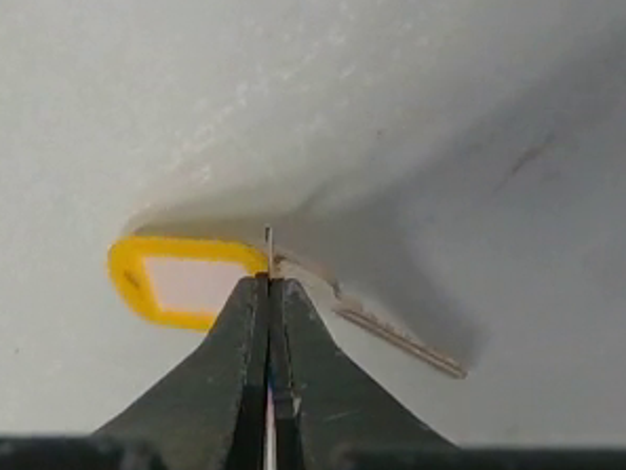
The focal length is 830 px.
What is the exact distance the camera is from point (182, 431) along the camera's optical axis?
81 millimetres

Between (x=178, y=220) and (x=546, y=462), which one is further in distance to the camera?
(x=178, y=220)

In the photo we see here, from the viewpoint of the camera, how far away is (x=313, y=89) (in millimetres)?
166

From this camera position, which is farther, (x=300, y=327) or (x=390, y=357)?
(x=390, y=357)

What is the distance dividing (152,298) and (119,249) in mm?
13

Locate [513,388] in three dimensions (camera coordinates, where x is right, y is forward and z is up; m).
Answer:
(0.041, 0.173, -0.032)

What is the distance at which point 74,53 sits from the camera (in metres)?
0.18

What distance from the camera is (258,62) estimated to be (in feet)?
0.55

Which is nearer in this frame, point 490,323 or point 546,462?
point 546,462

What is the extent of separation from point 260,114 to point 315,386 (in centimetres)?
8.7

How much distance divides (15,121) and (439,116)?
9.5cm

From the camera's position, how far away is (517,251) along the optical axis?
0.17m

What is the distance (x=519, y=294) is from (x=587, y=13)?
56 millimetres

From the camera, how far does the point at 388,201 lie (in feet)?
0.55

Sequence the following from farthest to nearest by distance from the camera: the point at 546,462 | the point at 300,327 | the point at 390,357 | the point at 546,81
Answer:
the point at 390,357, the point at 546,81, the point at 300,327, the point at 546,462

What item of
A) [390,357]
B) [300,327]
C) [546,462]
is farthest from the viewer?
[390,357]

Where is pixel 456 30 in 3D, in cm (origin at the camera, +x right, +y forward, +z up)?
(2.7, 15.8, 3.9)

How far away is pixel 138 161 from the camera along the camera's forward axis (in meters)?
0.18

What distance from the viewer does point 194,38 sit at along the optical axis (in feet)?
0.56

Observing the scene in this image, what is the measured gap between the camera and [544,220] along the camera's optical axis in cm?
16.3

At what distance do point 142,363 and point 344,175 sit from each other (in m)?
0.07

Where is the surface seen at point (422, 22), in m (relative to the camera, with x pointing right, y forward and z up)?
(0.021, 0.159, 0.041)
